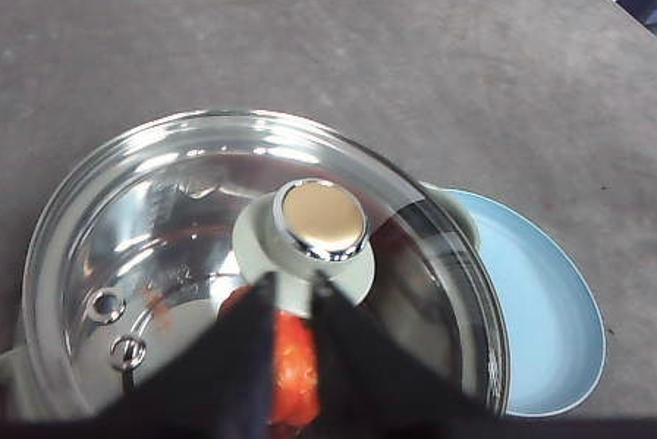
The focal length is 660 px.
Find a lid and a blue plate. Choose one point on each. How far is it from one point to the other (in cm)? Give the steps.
Lid: pixel (192, 200), depth ~ 38.8 cm
Blue plate: pixel (549, 304), depth ~ 55.9 cm
Gap across the image ~ 28.9 cm
Depth gap = 55.9 - 38.8 = 17.1 cm
Distance = sqrt(gap across the image**2 + depth gap**2) = sqrt(28.9**2 + 17.1**2) = 33.6 cm
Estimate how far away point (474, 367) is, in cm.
34.2
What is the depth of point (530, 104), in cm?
77.1
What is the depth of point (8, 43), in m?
0.587
